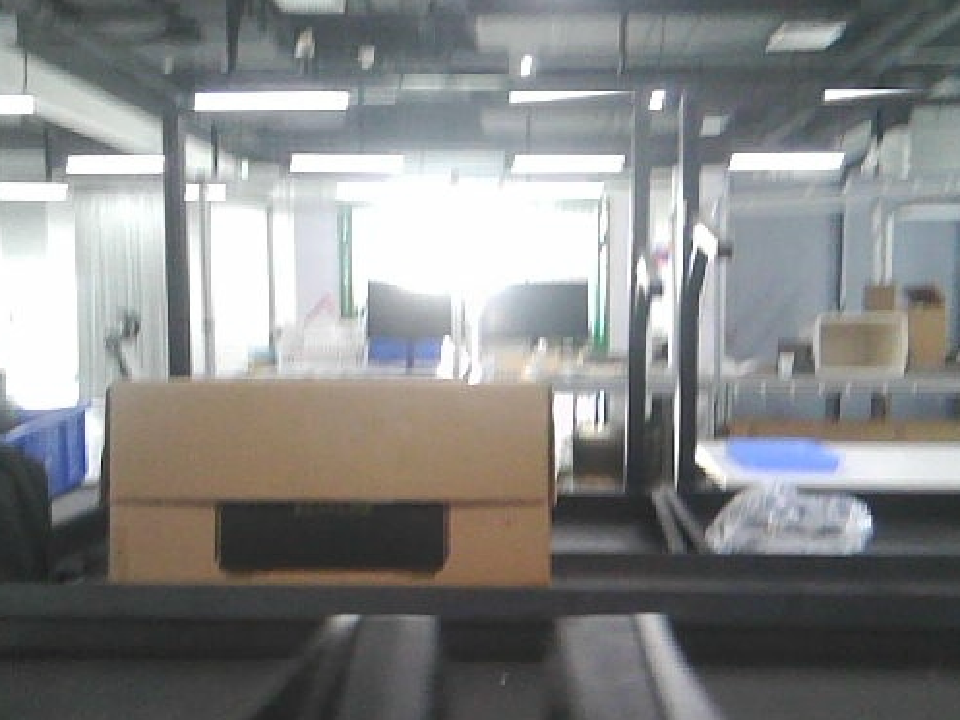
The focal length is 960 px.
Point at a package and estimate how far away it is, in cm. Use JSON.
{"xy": [769, 517], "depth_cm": 177.6}
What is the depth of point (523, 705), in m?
0.903
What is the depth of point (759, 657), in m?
1.009
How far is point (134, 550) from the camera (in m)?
1.062
